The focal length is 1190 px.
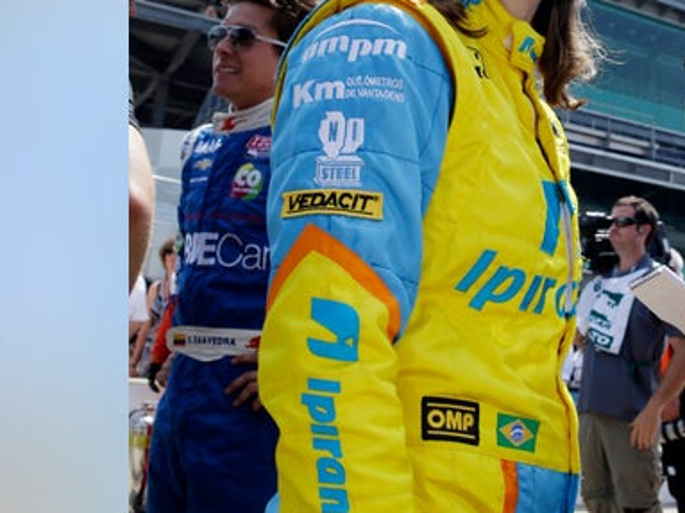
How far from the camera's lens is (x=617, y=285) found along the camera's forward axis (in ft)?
16.1

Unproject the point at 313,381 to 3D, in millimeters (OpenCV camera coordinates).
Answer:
(-32, 149, 1476)

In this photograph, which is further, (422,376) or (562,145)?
(562,145)

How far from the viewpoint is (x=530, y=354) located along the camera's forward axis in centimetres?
172

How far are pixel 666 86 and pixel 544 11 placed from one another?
120 feet

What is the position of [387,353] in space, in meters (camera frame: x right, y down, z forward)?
(0.06, 0.12, 1.51)

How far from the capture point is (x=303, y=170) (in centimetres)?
159

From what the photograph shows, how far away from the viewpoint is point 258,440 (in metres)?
2.89

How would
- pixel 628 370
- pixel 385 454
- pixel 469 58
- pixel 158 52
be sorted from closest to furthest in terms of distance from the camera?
pixel 385 454 < pixel 469 58 < pixel 628 370 < pixel 158 52

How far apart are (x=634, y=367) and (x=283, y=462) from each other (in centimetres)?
451

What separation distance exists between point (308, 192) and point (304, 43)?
0.91 feet

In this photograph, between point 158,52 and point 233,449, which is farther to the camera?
point 158,52

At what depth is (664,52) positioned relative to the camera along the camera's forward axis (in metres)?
37.5

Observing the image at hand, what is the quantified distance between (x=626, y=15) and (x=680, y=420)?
32187mm

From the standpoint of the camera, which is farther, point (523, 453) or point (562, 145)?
point (562, 145)

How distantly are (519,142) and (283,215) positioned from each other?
1.32ft

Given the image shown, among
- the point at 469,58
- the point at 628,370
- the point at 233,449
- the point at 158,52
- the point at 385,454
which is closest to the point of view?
the point at 385,454

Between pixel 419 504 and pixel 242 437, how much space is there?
1.33 m

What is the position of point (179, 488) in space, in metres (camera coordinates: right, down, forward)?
(-0.38, 0.55, 3.02)

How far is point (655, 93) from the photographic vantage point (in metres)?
36.8

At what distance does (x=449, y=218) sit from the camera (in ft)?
5.51

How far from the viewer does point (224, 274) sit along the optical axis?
309 cm

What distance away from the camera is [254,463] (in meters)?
2.86
